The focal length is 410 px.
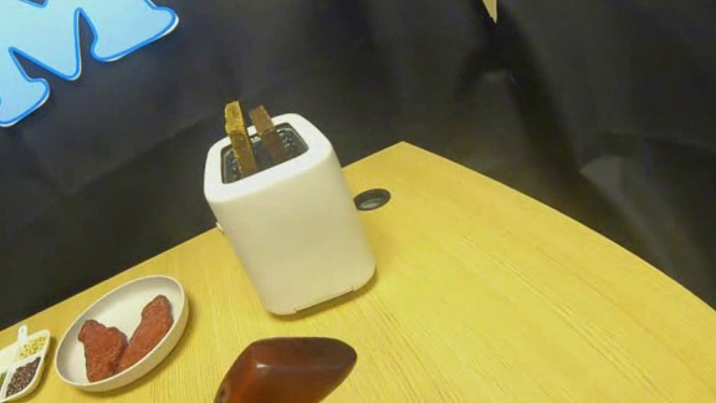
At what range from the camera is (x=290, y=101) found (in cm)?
67.0

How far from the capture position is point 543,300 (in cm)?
29.9

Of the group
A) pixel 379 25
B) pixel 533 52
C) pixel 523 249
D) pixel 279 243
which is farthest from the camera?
pixel 379 25

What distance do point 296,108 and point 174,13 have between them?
11.23 inches

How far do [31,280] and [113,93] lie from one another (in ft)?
1.43

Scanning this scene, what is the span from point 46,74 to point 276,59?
1.292ft

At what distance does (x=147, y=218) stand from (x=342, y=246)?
0.45 meters

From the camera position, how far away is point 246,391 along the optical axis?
8.0cm

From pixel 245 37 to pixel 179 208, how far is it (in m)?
0.36

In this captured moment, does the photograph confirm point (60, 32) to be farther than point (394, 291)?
Yes

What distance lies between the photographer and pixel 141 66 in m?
0.55

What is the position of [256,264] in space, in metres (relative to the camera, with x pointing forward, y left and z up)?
(0.339, 0.089, -0.063)

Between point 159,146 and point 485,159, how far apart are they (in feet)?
2.08

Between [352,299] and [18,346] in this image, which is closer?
[352,299]

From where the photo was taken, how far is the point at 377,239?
0.45 m

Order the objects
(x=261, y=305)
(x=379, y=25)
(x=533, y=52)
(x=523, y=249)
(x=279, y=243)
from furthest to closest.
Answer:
(x=379, y=25)
(x=533, y=52)
(x=261, y=305)
(x=523, y=249)
(x=279, y=243)

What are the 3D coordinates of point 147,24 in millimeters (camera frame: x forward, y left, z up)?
(530, 313, 350)

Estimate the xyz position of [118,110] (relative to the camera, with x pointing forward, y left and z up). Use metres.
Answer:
(0.552, 0.376, 0.186)

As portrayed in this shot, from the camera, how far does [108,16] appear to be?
49.7 cm

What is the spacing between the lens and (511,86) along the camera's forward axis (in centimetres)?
73.2

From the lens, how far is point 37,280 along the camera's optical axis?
554 mm

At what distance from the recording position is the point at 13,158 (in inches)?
19.08
